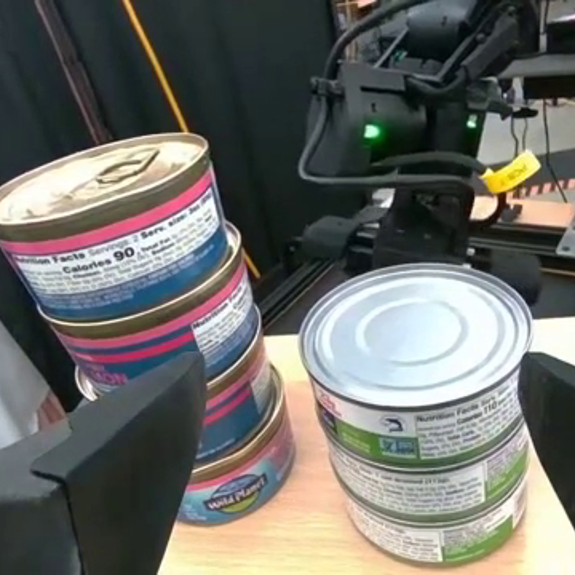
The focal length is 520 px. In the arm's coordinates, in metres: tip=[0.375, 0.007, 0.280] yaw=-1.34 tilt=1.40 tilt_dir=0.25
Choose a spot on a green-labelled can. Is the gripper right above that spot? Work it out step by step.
Green-labelled can: at (441, 495)
Going straight down, the gripper lands: below the image
Offset right in the image ~ 0.023 m
Offset up in the image ~ 0.041 m
Image right, in the arm's axes = (cos(yaw), sin(yaw)) = (cos(-1.34), sin(-1.34)) = (0.229, -0.973)
Image up, in the arm's axes = (-sin(yaw), cos(yaw)) = (0.973, 0.229)
Move = offset right * image right + offset up * image up = 0.023 * (0.229, -0.973) + 0.041 * (0.973, 0.229) = (0.045, -0.013) m
Target = tip + move = (0.375, 0.007) + (0.045, -0.013) = (0.420, -0.006) m
Length of the move = sqrt(0.045**2 + (-0.013)**2) = 0.047 m
Lined up (within 0.02 m)? 0.047 >= 0.02, so no
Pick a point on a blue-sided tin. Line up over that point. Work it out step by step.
Blue-sided tin: at (206, 321)
Going straight down, the gripper lands: below the image
Offset right in the image ~ -0.056 m
Offset up in the image ~ 0.083 m
Image right, in the arm's axes = (cos(yaw), sin(yaw)) = (cos(-1.34), sin(-1.34)) = (0.229, -0.973)
Image up, in the arm's axes = (-sin(yaw), cos(yaw)) = (0.973, 0.229)
Move = offset right * image right + offset up * image up = -0.056 * (0.229, -0.973) + 0.083 * (0.973, 0.229) = (0.068, 0.073) m
Target = tip + move = (0.375, 0.007) + (0.068, 0.073) = (0.443, 0.080) m
Length of the move = sqrt(0.068**2 + 0.073**2) = 0.100 m
Lined up already (within 0.02 m)? 0.100 >= 0.02, so no
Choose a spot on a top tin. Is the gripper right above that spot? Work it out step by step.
Top tin: at (416, 336)
Going straight down, the gripper lands: below the image
Offset right in the image ~ 0.022 m
Offset up in the image ~ 0.078 m
Image right, in the arm's axes = (cos(yaw), sin(yaw)) = (cos(-1.34), sin(-1.34)) = (0.229, -0.973)
Image up, in the arm's axes = (-sin(yaw), cos(yaw)) = (0.973, 0.229)
Move = offset right * image right + offset up * image up = 0.022 * (0.229, -0.973) + 0.078 * (0.973, 0.229) = (0.081, -0.004) m
Target = tip + move = (0.375, 0.007) + (0.081, -0.004) = (0.456, 0.003) m
Length of the move = sqrt(0.081**2 + (-0.004)**2) = 0.081 m
Lined up (within 0.02 m)? 0.081 >= 0.02, so no
